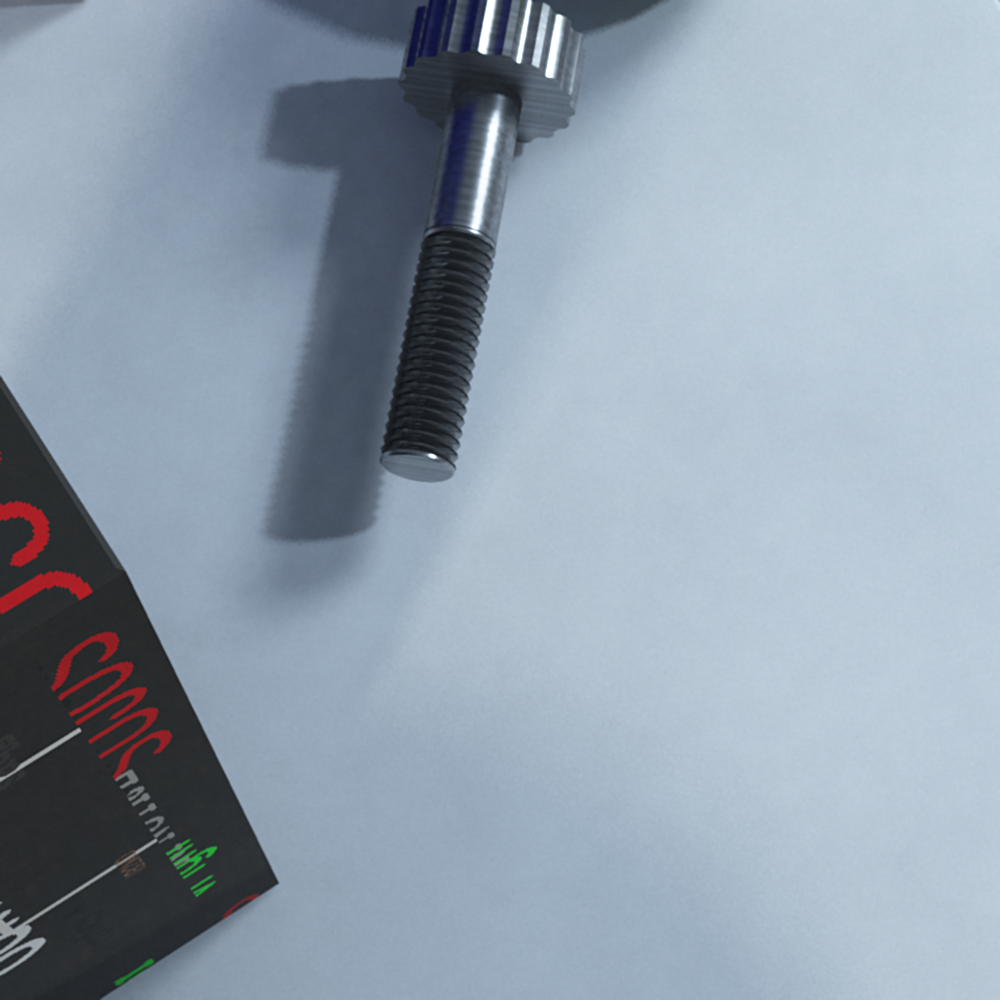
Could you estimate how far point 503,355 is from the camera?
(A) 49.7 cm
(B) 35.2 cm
A
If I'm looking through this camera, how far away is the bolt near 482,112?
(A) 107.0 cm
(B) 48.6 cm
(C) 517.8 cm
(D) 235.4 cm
B
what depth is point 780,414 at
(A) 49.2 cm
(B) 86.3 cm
A
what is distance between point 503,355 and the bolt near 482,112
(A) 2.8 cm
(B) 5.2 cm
B
